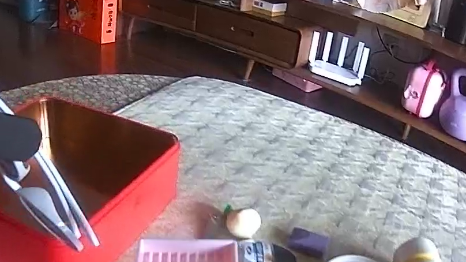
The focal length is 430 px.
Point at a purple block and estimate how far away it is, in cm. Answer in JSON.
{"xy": [308, 243], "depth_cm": 37.9}
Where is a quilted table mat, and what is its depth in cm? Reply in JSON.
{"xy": [310, 157], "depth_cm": 52.8}
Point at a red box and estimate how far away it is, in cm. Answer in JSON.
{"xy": [119, 217], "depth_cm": 33.8}
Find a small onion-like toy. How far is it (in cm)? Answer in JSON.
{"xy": [243, 221], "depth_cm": 38.4}
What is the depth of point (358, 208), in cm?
45.2
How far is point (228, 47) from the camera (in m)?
1.97
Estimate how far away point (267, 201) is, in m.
0.45
